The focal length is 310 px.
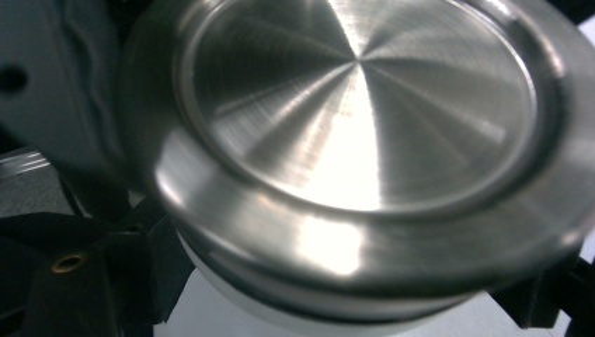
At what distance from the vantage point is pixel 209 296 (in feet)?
0.597

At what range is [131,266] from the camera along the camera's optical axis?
2.68 inches

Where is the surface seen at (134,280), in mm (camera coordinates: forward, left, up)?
(70, 37, -26)

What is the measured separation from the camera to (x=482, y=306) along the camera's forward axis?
0.553 feet

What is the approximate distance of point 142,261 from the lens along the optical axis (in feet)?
0.223

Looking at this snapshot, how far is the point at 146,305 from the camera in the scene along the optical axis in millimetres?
73

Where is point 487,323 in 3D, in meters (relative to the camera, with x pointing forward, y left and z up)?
(0.163, -0.103, -0.084)

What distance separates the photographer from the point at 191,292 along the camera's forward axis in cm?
18.4

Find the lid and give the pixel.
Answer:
(364,106)

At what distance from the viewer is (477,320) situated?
16.4 centimetres

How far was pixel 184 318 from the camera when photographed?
0.576 ft
